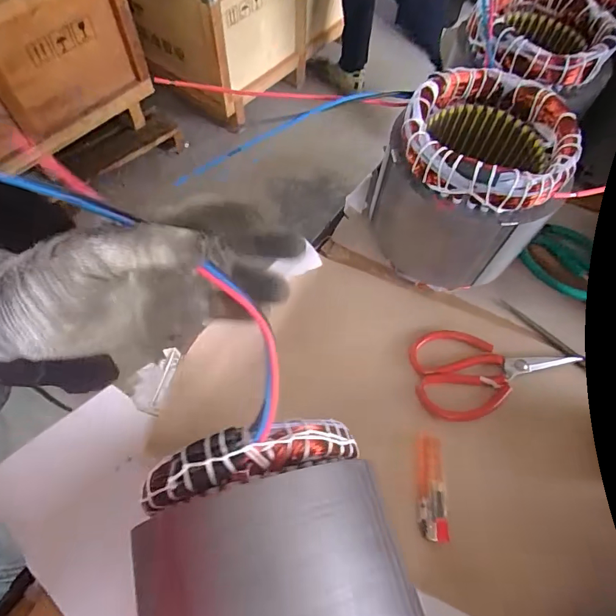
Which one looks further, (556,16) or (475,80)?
(556,16)

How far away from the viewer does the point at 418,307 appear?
45.4 cm

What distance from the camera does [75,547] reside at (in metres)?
0.355

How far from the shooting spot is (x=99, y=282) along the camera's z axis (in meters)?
0.209

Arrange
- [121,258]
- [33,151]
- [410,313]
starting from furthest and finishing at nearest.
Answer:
1. [33,151]
2. [410,313]
3. [121,258]

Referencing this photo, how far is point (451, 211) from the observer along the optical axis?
36.3 centimetres

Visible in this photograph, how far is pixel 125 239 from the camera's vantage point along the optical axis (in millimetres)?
199

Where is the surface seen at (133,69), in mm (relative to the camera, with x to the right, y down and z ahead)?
(-547, -749, 1382)

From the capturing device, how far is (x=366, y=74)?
1.727 metres

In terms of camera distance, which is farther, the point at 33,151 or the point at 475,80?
the point at 33,151

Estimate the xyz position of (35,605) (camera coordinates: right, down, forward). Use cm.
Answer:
(-20.1, 21.9, 32.4)

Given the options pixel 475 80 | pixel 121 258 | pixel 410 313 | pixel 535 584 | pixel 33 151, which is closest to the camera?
pixel 121 258

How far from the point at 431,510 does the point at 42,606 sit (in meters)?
0.302

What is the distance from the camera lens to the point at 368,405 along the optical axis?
0.408m

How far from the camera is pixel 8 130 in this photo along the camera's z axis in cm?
120.7

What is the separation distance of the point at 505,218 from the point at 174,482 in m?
0.307

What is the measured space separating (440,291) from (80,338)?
35.1 cm

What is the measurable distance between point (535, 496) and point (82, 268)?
1.303 feet

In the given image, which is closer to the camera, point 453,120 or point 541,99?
point 541,99

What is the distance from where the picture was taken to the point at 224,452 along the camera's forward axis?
23.6cm

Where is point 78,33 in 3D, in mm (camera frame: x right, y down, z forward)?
(-623, -746, 1196)

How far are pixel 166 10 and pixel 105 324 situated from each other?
153.6 cm
